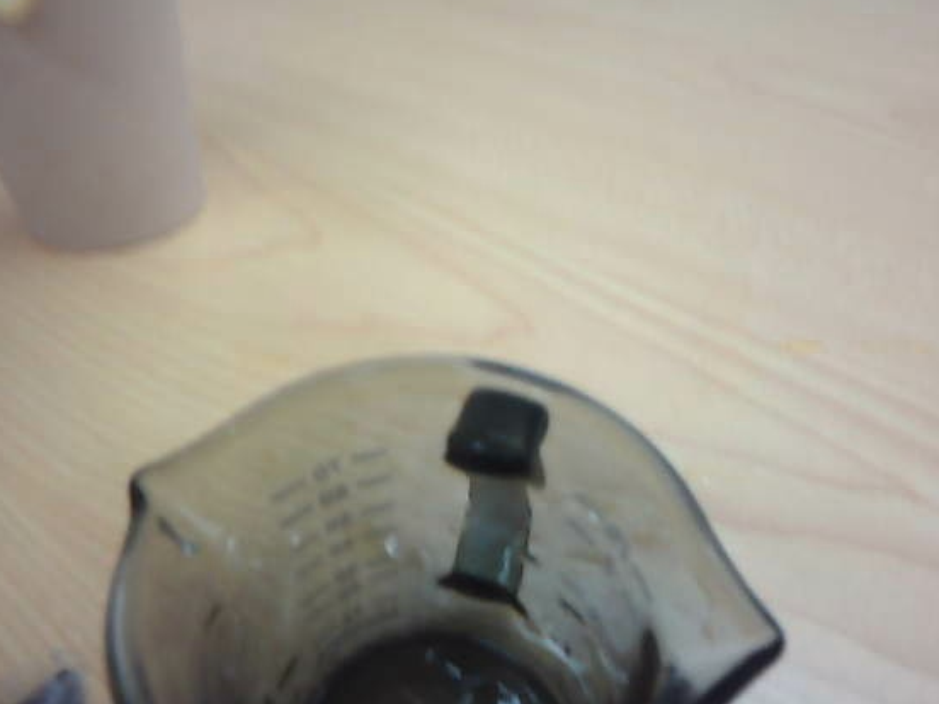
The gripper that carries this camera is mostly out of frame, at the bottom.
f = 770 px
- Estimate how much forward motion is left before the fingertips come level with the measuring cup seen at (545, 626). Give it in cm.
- About 2.6 centimetres.
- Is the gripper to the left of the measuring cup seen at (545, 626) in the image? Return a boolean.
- True
